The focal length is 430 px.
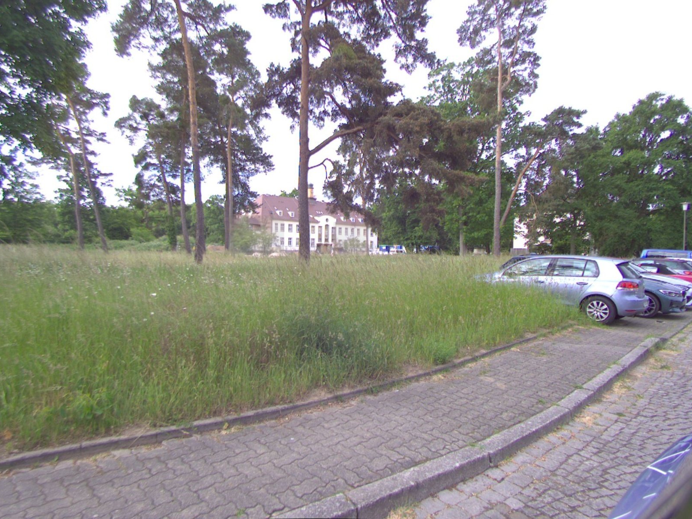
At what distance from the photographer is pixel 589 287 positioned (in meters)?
9.85

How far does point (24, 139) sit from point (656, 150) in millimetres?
80415

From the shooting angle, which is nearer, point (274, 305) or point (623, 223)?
point (274, 305)

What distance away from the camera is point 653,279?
1175 cm

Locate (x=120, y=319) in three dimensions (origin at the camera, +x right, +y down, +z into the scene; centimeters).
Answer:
(-228, 59, 419)

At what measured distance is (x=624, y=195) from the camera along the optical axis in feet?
238

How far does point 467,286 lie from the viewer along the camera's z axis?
6.87 m

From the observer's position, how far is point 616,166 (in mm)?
76752

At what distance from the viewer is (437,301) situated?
6.68 m

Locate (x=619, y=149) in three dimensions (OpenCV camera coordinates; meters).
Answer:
(45.52, -17.76, 74.97)

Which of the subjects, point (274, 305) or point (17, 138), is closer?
point (274, 305)

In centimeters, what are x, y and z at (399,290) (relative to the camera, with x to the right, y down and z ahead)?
(80, 45, 668)

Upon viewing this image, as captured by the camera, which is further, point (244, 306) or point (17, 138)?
point (17, 138)

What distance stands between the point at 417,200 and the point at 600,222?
71.6 m

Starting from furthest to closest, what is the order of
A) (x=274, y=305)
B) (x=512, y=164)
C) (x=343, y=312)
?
1. (x=512, y=164)
2. (x=343, y=312)
3. (x=274, y=305)

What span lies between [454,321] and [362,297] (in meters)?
1.78

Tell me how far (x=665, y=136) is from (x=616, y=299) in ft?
251

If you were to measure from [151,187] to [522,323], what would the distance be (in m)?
51.5

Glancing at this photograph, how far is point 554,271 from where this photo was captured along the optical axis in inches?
384

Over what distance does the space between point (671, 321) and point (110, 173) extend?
2057 inches

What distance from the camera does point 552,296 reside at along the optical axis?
9.21 m

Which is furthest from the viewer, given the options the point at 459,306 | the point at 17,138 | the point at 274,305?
the point at 17,138

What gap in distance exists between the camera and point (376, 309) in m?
5.90
